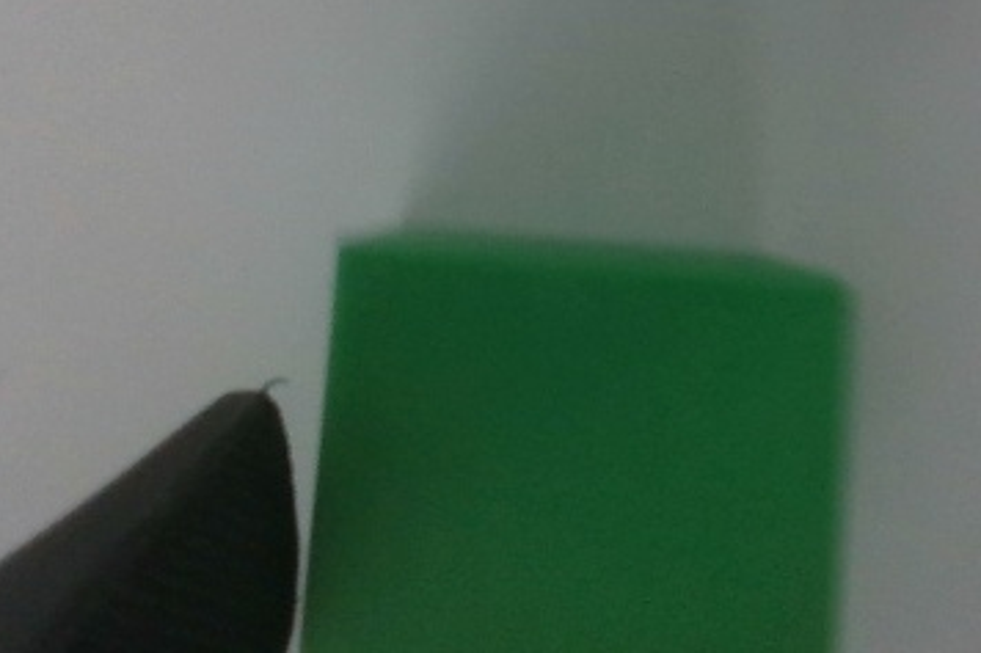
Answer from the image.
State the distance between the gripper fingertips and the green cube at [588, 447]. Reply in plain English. From the end effector fingertips to the green cube at [588, 447] it is 17 mm.
